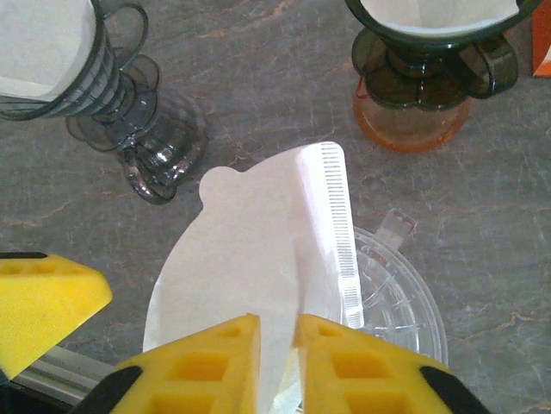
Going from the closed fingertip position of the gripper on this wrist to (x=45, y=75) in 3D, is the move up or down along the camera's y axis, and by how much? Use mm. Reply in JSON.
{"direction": "up", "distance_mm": 112}

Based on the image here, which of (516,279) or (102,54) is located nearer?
(102,54)

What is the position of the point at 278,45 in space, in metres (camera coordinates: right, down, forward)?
(-0.001, -0.179, 0.377)

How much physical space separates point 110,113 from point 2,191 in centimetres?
27.5

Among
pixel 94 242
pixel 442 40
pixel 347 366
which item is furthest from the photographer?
pixel 94 242

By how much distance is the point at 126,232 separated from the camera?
1.236 feet

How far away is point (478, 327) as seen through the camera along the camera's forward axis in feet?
0.907

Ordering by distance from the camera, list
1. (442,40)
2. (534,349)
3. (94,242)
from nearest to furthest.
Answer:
1. (442,40)
2. (534,349)
3. (94,242)

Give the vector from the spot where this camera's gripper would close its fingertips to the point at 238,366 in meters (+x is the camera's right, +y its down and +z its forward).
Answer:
(-0.008, -0.004, -0.029)

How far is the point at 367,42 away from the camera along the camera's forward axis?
0.248 metres

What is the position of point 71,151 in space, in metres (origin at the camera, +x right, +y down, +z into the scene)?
(-0.261, -0.066, 0.420)

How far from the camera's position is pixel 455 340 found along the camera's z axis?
0.279 metres

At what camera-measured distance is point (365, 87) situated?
0.836 feet

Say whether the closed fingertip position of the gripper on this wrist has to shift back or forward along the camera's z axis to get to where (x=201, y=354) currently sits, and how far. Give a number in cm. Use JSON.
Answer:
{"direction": "back", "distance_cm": 2.3}

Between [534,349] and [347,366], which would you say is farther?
[534,349]

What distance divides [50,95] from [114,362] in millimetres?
276

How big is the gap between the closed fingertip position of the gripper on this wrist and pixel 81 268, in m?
0.116

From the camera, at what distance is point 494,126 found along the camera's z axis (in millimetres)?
305

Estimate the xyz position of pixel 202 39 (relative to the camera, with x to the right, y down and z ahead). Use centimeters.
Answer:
(-9.2, -19.9, 40.5)

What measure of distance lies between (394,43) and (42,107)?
8.52 inches

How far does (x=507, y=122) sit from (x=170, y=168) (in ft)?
1.057

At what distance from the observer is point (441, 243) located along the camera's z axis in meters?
0.296

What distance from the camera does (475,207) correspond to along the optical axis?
295mm

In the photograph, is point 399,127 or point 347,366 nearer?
point 347,366

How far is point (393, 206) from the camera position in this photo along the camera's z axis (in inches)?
12.30

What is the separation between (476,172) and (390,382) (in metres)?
0.295

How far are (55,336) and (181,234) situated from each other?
0.673ft
